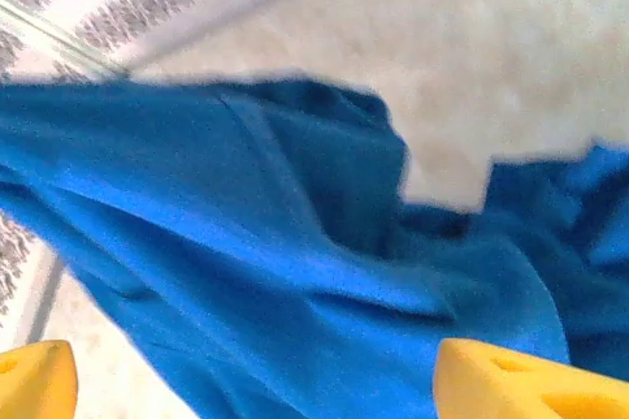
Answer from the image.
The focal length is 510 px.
**Question:** Check whether the t-shirt near (252,232) sits less than 66 mm away from the jaw tips. Return JSON.
**Answer:** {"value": true}

